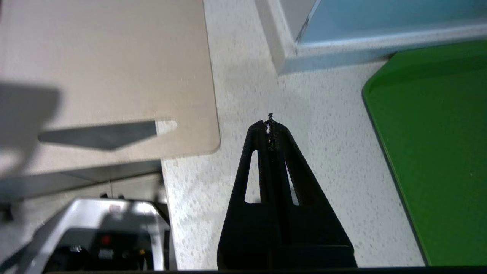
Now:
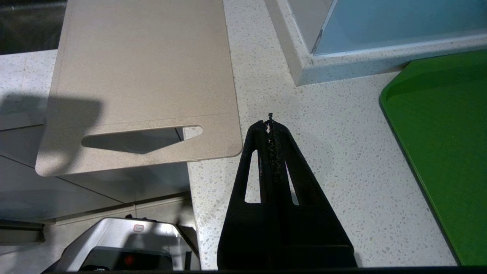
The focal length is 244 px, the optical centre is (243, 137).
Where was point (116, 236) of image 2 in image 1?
[91, 216]
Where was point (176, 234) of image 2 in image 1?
[154, 213]
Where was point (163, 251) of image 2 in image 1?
[141, 230]
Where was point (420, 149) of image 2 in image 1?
[398, 145]
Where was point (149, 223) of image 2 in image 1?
[125, 203]
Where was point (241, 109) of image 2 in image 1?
[218, 101]
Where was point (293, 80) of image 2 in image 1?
[275, 69]
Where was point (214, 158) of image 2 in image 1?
[190, 155]
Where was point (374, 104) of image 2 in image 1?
[356, 97]
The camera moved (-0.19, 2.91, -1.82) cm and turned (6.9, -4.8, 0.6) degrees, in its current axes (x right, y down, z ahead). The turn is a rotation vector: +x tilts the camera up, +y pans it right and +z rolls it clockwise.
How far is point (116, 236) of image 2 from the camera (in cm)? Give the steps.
Match in image 1: (91, 216)
Lens distortion: small
Corrected for the turn = (91, 216) rotated by (-6.9, 4.8, -0.6) degrees = (113, 247)
Shift in y = 247 - 236 = 11 px
Pixels from centre = 247 - 137 = 110 px
Depth = (focal length * move down - pixels from centre * move ahead) / shift = (244 * 2.91 - 110 * (-1.82)) / 11 = (710.04 - (-200.2)) / 11 = 910.24 / 11 = 82.7 cm
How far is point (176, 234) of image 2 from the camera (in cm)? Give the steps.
Match in image 1: (154, 213)
Lens distortion: small
Corrected for the turn = (154, 213) rotated by (-6.9, 4.8, -0.6) degrees = (174, 245)
Shift in y = 245 - 234 = 11 px
Pixels from centre = 245 - 137 = 108 px
Depth = (focal length * move down - pixels from centre * move ahead) / shift = (244 * 2.91 - 108 * (-1.82)) / 11 = (710.04 - (-196.56)) / 11 = 906.6 / 11 = 82.4 cm
